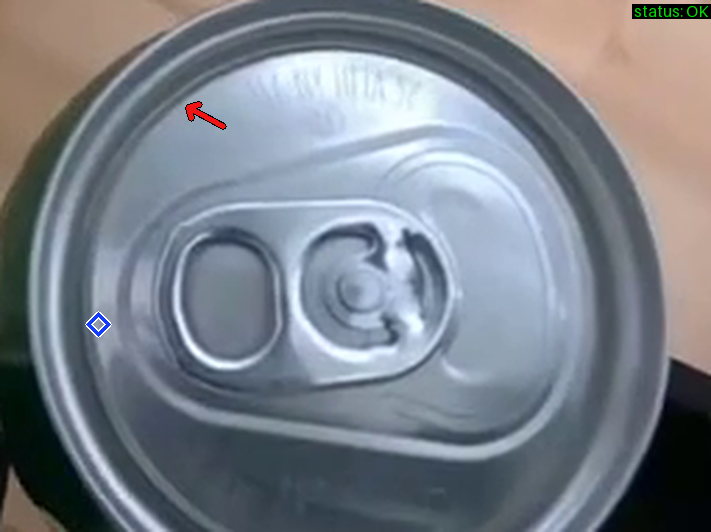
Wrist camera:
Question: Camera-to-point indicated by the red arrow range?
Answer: Approx. 3.1 inches

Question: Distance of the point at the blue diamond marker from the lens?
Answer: Approx. 2.9 inches

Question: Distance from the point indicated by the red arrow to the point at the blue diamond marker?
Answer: Approx. 0.8 inches

